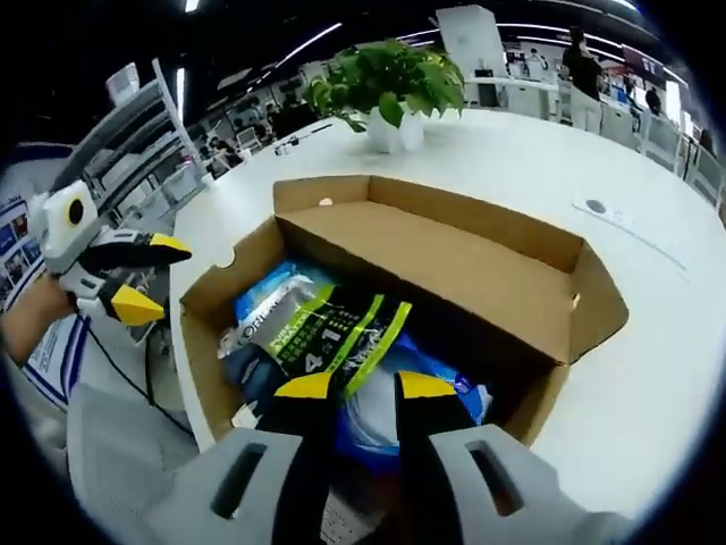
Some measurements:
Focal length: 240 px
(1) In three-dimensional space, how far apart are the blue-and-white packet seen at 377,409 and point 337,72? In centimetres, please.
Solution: 56.5 centimetres.
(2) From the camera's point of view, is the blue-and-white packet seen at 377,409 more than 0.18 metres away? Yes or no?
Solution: No.
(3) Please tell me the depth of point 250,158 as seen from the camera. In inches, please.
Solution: 45.8 inches.
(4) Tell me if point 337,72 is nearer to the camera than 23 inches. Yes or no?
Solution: Yes.
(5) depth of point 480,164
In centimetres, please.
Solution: 39.3 centimetres.
